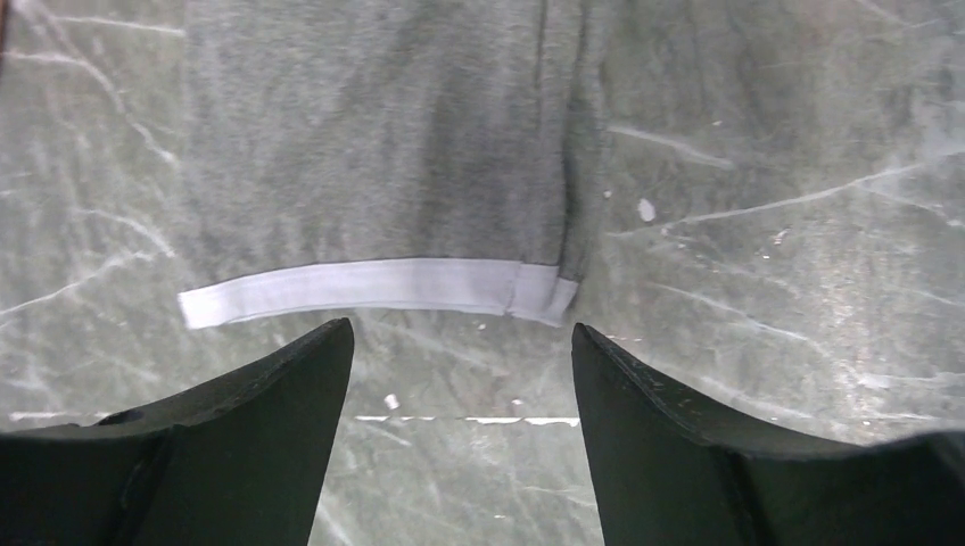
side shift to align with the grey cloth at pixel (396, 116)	30 millimetres left
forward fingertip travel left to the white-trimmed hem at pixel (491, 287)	34 millimetres
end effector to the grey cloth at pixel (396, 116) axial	99 millimetres
